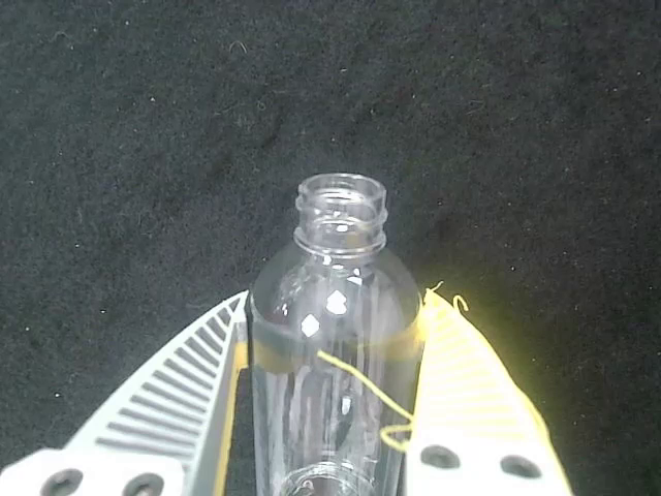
> i need the depth for the black cloth seen at <155, 124>
(in cm) Return JSON.
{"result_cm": 18.5}
> the depth at pixel <469, 78>, in cm? Return JSON.
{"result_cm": 16.9}
> Could you estimate how far pixel <643, 128> is from the camera, in cm? Return JSON.
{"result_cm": 16.4}
> What distance separates pixel <188, 31> from the camera, in cm? Return JSON.
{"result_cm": 18.2}
> Is pixel <445, 81> out past 10 centimetres from the camera? Return JSON.
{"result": true}
